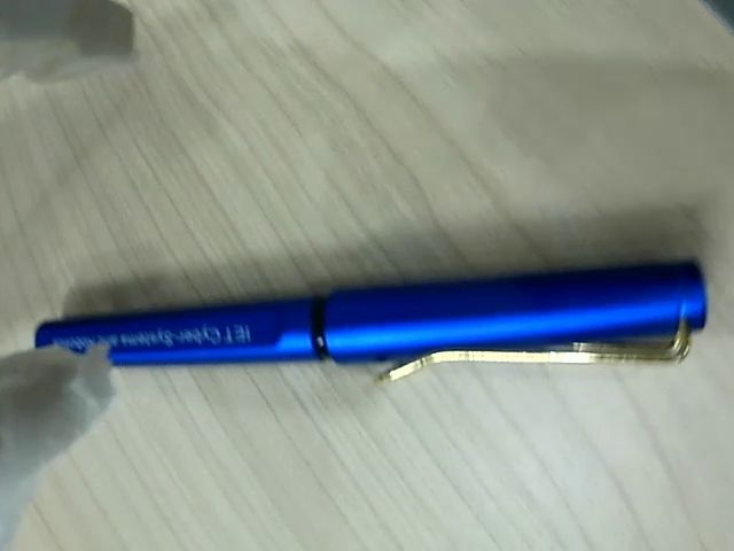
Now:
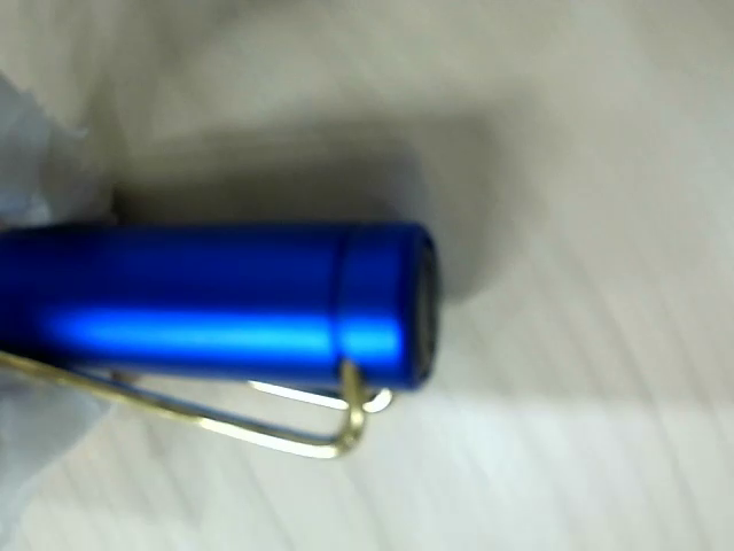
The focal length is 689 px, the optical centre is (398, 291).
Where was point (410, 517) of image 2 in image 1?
[668, 433]
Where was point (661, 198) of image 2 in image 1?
out of view
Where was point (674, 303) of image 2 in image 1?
out of view
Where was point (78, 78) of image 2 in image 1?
[445, 240]
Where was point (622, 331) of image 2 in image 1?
out of view
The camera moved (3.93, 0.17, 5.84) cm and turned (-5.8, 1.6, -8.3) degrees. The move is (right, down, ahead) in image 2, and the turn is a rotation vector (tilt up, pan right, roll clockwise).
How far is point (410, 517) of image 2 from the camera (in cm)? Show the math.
Match in image 1: (668, 433)
Lens distortion: too large to triangulate
Depth by eye ≈ 5.2 cm
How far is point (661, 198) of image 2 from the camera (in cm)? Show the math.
Match in image 1: out of view, so can't triangulate
Depth by eye ≈ 4.8 cm
